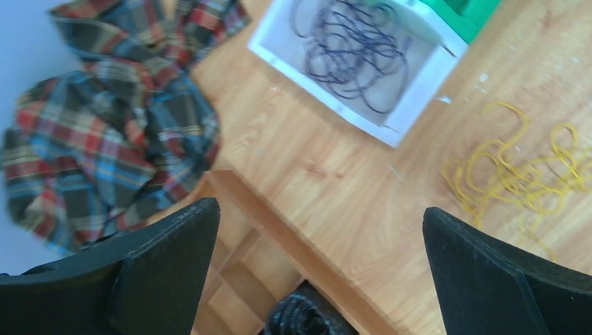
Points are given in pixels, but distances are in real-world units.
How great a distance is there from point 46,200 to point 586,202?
686mm

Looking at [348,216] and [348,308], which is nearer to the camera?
[348,308]

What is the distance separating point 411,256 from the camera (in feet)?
1.25

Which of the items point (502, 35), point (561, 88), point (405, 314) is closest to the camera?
point (561, 88)

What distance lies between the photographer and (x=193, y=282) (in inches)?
4.96

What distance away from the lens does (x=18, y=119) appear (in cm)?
52.7

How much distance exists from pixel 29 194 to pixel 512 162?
2.165ft

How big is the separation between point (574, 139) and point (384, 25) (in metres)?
0.22

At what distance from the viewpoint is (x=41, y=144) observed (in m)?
0.52

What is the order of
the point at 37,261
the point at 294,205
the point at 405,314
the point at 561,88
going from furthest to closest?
the point at 37,261 > the point at 294,205 > the point at 405,314 > the point at 561,88

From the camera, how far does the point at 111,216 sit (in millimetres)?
534

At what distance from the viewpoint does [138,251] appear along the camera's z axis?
3.61 inches

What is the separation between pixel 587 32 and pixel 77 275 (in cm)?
41.5

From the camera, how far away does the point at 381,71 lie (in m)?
0.38

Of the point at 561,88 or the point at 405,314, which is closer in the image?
the point at 561,88

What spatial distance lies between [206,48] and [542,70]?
0.40 meters

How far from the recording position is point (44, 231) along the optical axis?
556 mm

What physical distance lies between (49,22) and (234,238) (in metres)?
0.41

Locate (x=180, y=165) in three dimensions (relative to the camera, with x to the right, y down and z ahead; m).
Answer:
(-0.153, -0.003, 0.480)

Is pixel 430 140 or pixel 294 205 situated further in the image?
pixel 294 205

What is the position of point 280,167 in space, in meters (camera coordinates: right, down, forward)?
(-0.019, 0.000, 0.449)

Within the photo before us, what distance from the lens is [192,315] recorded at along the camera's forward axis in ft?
0.41

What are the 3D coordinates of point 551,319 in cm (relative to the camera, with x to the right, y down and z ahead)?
(4.8, 2.8, 6.2)
